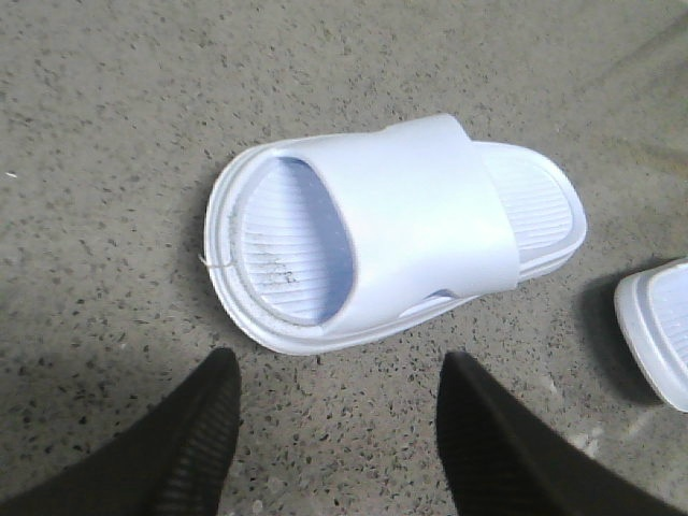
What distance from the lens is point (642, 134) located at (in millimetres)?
480

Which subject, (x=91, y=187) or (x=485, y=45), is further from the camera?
(x=485, y=45)

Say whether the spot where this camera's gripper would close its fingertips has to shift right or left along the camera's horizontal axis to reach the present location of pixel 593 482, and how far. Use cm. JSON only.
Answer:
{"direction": "right", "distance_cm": 3.3}

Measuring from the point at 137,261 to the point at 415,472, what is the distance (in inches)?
5.71

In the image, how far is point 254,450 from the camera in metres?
0.20

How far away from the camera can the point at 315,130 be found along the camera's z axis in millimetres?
277

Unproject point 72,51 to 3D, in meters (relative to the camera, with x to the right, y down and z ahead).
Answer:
(-0.114, -0.078, 0.224)

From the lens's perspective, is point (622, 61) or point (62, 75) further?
point (622, 61)

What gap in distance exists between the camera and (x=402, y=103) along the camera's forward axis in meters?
0.32

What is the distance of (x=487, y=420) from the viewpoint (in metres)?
0.09

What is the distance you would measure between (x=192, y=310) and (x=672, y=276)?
302 millimetres

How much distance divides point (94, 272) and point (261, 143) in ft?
0.32

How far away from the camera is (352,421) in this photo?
22.3 centimetres

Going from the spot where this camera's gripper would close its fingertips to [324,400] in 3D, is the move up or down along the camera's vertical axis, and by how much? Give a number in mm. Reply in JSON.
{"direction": "down", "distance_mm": 35}

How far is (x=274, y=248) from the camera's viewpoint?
0.21m

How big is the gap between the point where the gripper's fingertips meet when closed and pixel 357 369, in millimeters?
120

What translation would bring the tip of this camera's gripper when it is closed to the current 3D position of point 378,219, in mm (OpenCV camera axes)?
(14, -40, 88)

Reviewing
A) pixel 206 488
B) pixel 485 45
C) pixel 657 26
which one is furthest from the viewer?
pixel 657 26

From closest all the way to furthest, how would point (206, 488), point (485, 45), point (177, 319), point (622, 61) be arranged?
point (206, 488) → point (177, 319) → point (485, 45) → point (622, 61)

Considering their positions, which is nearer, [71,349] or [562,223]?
[71,349]

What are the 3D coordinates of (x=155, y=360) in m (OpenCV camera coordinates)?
(-0.068, 0.045, 0.192)

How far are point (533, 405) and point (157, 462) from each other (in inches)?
9.94

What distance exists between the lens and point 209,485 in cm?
8.7

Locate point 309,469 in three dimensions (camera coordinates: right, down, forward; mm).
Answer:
(-14, 90, 206)

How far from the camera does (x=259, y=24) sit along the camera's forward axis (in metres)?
0.29

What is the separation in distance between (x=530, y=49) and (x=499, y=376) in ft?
0.93

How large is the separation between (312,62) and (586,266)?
0.730 feet
